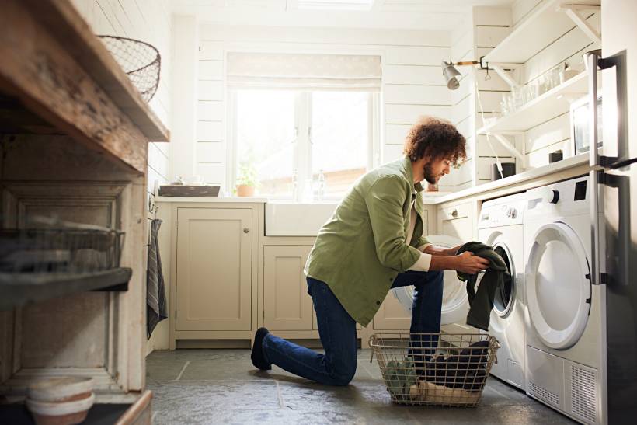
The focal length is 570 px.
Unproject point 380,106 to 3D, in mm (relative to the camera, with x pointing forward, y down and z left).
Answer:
(4324, -810, -470)

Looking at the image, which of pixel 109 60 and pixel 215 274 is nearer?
pixel 109 60

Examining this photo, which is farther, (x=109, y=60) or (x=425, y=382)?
(x=425, y=382)

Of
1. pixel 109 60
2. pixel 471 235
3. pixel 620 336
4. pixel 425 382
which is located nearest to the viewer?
pixel 109 60

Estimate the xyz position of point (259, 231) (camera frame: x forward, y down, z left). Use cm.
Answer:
(353, 12, 36)

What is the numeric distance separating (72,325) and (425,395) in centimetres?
131

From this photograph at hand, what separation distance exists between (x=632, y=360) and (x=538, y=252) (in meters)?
0.63

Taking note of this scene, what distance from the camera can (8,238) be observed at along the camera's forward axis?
3.66ft

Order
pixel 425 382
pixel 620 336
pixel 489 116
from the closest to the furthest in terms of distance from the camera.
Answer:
pixel 620 336 → pixel 425 382 → pixel 489 116

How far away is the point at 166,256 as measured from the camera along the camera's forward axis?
3.46 metres

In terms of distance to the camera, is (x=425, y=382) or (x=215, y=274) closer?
(x=425, y=382)

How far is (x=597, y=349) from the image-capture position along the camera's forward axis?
5.93 ft

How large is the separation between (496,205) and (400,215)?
671 millimetres

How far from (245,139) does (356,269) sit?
7.43 ft

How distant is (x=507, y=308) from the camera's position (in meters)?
2.44

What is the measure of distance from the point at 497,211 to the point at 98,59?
6.78ft

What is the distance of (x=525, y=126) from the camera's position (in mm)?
3555

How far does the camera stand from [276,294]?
352 centimetres

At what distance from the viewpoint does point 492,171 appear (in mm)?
3449

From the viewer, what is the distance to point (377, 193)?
2.23m

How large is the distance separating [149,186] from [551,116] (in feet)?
7.71

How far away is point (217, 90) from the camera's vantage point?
4.14 metres

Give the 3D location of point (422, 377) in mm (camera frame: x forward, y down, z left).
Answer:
(2146, 622, -394)
